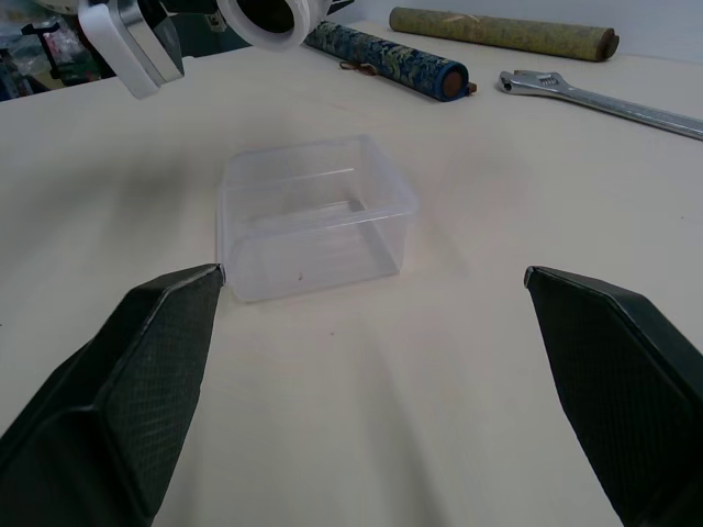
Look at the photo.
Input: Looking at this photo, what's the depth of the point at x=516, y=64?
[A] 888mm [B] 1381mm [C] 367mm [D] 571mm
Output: D
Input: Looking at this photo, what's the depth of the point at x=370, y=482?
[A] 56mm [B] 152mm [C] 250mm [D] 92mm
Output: B
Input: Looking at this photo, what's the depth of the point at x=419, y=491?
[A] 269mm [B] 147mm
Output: B
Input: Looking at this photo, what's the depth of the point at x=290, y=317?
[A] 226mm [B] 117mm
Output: A
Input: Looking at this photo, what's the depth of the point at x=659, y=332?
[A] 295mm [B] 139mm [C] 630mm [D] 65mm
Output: D
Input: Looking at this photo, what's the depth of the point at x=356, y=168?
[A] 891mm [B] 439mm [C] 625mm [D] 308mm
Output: D
